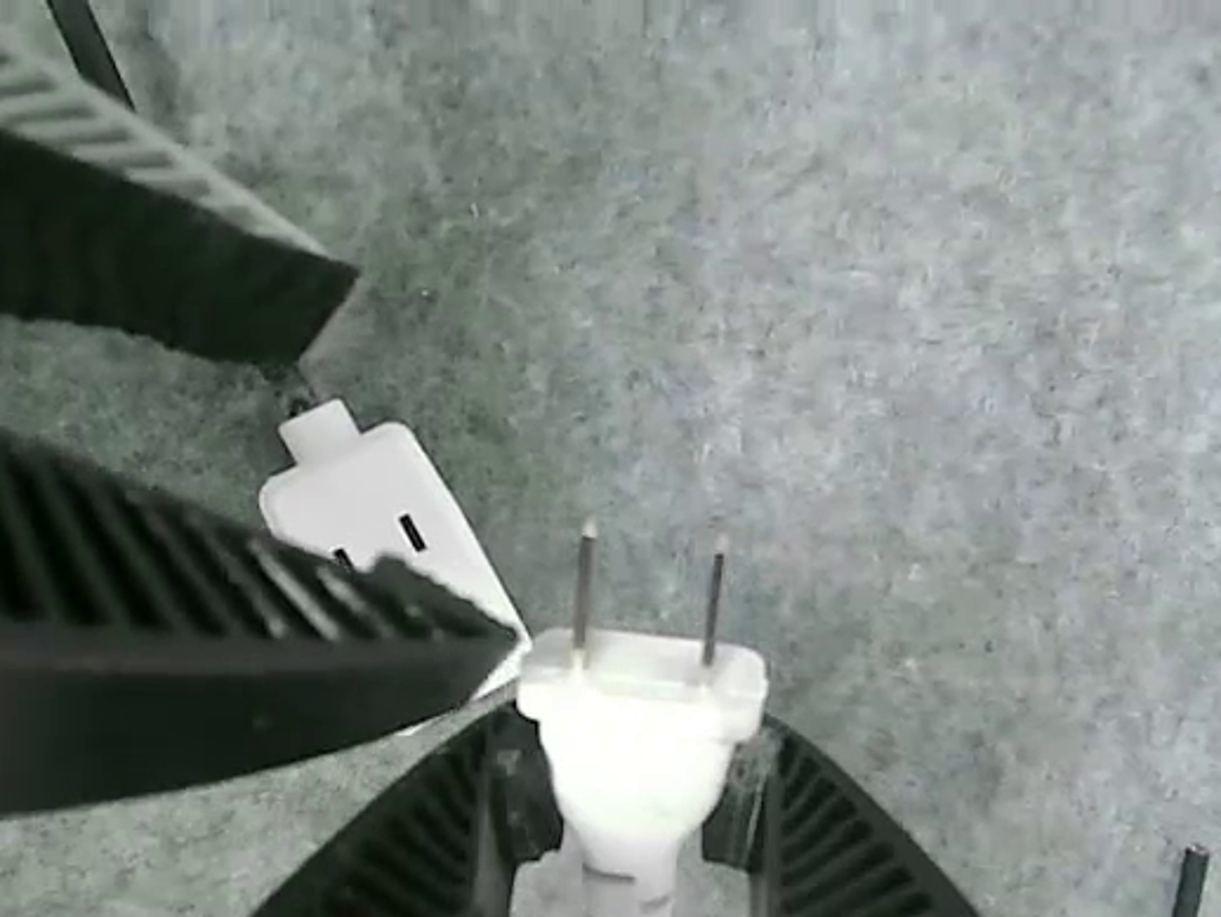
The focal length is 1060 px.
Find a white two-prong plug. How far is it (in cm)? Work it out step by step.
Pixel: (642, 717)
Edge pixels: (520, 701), (723, 785)
Size in pixels = sqrt((723 - 520)^2 + (785 - 701)^2) = 220 px
True size: about 2.3 cm
Distance from the camera = focal length * true size / size in pixels = 1060 * 2.3 / 220 = 11.1 cm
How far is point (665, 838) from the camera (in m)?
0.112
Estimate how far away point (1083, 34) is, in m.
0.216
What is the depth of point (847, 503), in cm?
22.3
